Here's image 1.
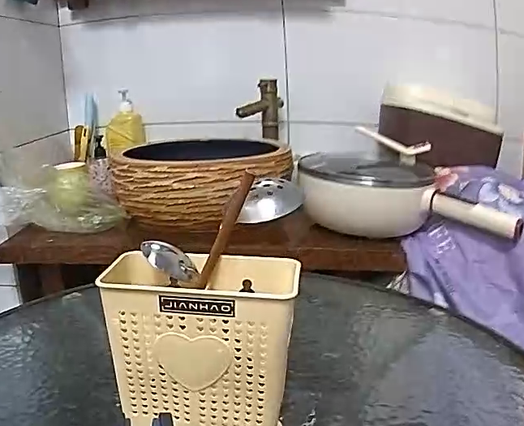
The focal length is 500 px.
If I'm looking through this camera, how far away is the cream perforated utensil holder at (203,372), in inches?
13.8 inches
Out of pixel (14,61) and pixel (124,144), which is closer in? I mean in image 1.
pixel (14,61)
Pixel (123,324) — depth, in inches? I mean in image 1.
13.7 inches
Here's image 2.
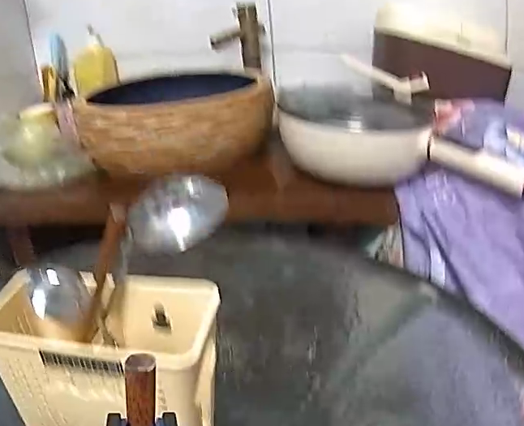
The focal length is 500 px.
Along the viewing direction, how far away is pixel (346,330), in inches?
20.3 inches
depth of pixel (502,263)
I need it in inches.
28.3 inches
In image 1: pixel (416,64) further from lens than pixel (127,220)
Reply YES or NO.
YES
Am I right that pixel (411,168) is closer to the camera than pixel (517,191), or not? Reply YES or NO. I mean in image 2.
NO
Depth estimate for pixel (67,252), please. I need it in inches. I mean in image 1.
35.9 inches
